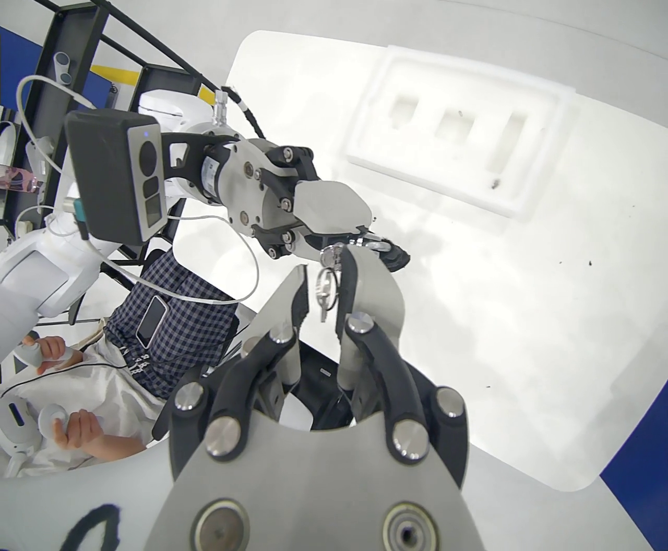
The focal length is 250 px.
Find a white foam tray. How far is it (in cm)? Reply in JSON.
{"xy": [469, 131], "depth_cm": 38.9}
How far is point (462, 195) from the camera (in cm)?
39.8
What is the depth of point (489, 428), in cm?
41.1
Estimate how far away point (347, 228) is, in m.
0.15
